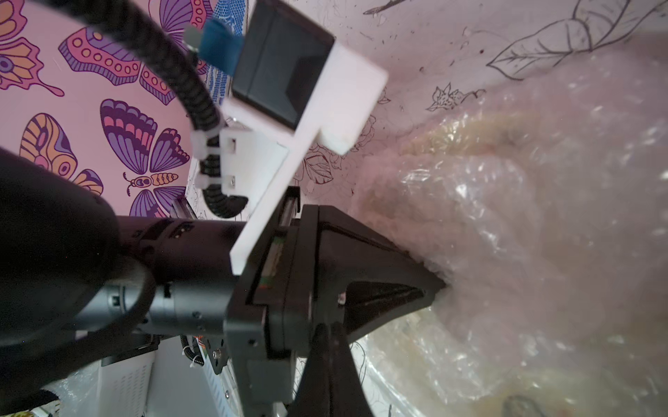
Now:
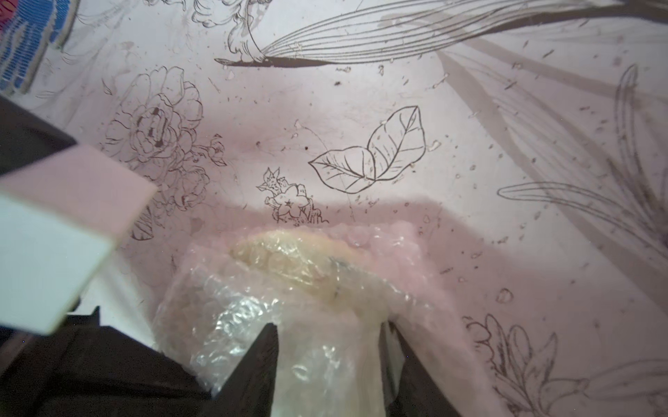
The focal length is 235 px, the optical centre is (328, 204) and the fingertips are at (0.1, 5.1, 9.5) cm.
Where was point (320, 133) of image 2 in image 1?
[499, 29]
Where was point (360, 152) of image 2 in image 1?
[562, 26]
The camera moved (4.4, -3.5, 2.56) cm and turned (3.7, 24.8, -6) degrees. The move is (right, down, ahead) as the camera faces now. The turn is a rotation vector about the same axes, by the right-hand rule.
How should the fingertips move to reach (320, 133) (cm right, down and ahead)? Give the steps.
In image 1: (499, 29)
Lens distortion: small
With the camera's turn undone = (499, 29) rotated by (-3.7, -24.8, 6) degrees = (383, 90)
Disparity in x = 383 - 320 = 63 px
Pixels from centre = 383 - 328 = 55 px
Depth = (focal length · move right - pixels from centre · move ahead) / disparity = (235 · 4.4 - 55 · 2.56) / 63 = (1034 - 140.8) / 63 = 893.2 / 63 = 14.2 cm
Right of the camera ≈ -0.5 cm
Down from the camera ≈ -4.0 cm
From the fingertips = (right, down, depth) - fingertips = (-0.5, -4.0, 14.2) - (0.1, 5.1, 9.5) = (-0.6, -9.1, 4.7) cm
Between the fingers? no
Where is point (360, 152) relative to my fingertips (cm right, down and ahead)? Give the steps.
In image 1: (562, 26)
Lens distortion: small
With the camera's turn undone = (562, 26) rotated by (-3.7, -24.8, 6) degrees = (420, 103)
Disparity in x = 420 - 360 = 60 px
Pixels from centre = 420 - 328 = 92 px
Depth = (focal length · move right - pixels from centre · move ahead) / disparity = (235 · 4.4 - 92 · 2.56) / 60 = (1034 - 235.52) / 60 = 798.48 / 60 = 13.3 cm
Right of the camera ≈ 1.8 cm
Down from the camera ≈ -2.7 cm
From the fingertips = (right, down, depth) - fingertips = (1.8, -2.7, 13.3) - (0.1, 5.1, 9.5) = (1.7, -7.8, 3.8) cm
Between the fingers? no
